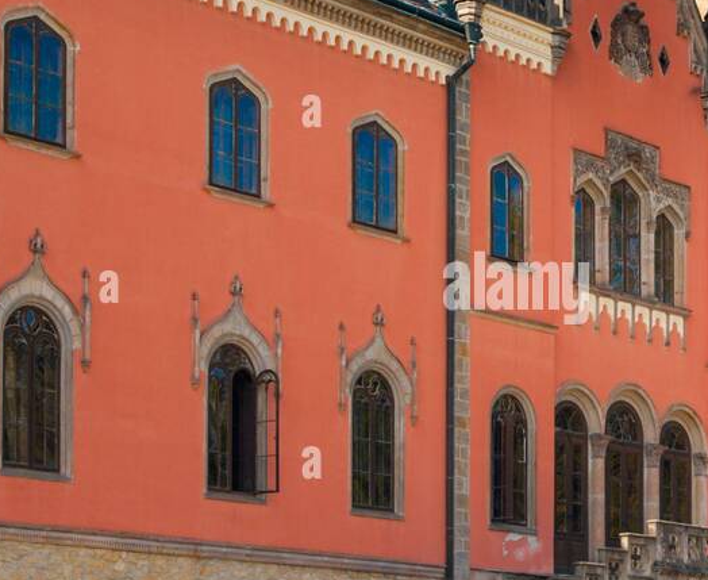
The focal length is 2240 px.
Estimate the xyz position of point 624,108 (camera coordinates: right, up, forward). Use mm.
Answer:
(4801, 3216, 39674)

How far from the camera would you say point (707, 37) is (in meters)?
41.8

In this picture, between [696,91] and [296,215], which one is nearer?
[296,215]

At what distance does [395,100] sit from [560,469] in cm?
701

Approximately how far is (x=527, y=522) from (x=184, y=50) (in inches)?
394

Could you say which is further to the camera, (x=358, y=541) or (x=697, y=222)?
(x=697, y=222)

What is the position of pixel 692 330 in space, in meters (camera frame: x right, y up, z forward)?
(6.15, -0.73, 40.53)

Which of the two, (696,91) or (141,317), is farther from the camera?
(696,91)

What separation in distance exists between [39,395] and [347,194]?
271 inches

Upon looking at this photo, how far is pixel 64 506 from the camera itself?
29.2 meters

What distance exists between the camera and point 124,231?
30.6 meters

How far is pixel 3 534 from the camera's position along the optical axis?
28.2 meters

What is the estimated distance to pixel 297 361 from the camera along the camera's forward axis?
32.9 metres

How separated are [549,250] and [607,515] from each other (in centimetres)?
471

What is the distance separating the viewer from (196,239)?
31631 millimetres

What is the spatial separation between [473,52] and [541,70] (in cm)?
187

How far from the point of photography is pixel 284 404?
107 feet

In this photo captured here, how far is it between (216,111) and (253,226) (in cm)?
172

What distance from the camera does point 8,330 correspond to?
2900 centimetres

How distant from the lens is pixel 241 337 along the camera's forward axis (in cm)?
3216

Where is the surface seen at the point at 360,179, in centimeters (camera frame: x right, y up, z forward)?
(10, 170, 3458)
